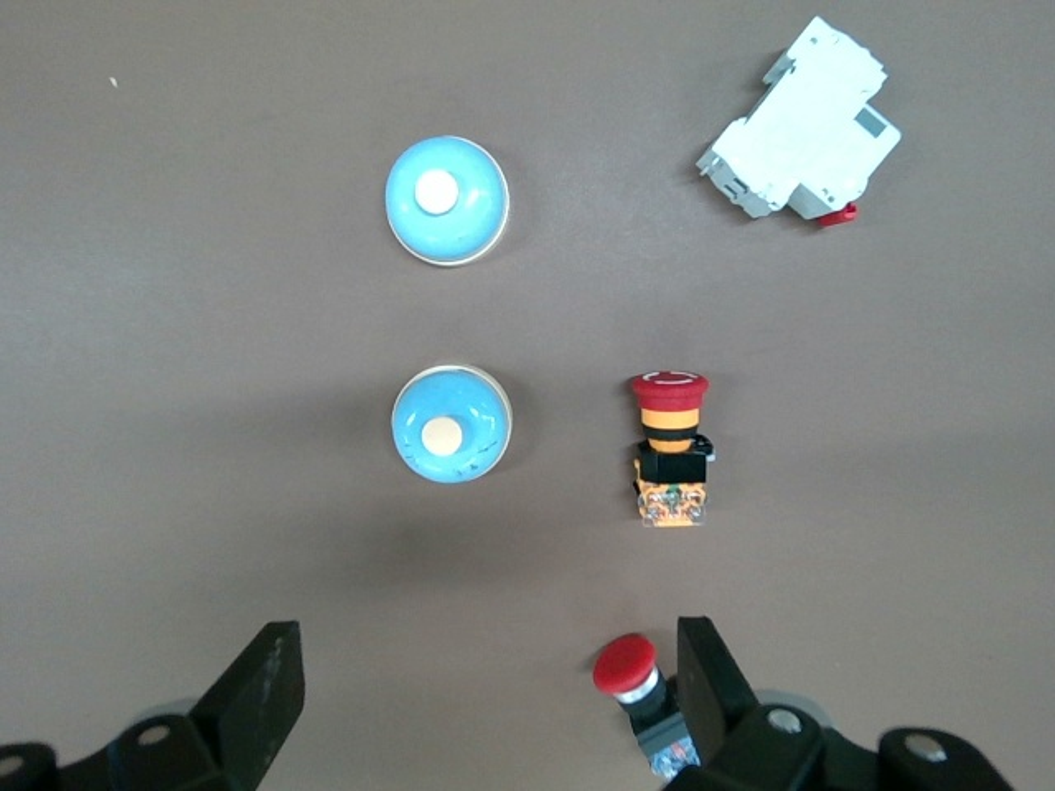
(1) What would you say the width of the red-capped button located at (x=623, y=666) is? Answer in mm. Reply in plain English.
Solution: The breadth of the red-capped button located at (x=623, y=666) is about 33 mm.
